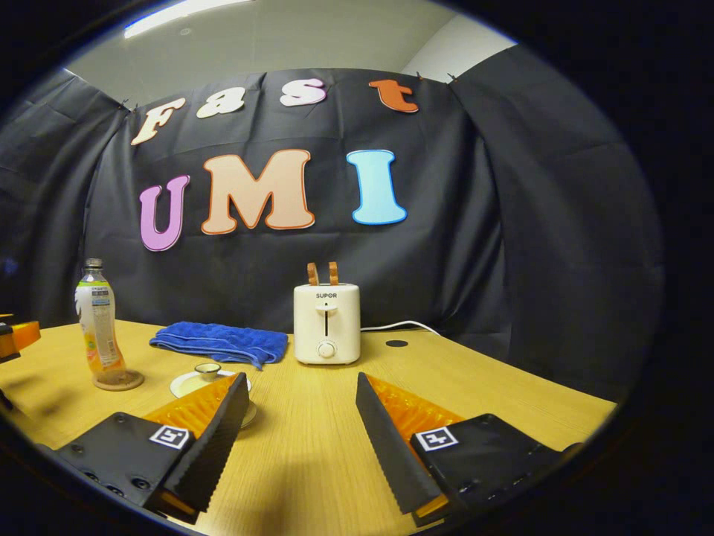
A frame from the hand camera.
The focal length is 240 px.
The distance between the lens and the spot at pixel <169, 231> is 67.2 centimetres.
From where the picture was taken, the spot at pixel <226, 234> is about 69.3 centimetres away.
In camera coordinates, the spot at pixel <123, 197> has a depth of 62.6 centimetres.
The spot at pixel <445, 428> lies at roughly 7.0 centimetres from the camera.
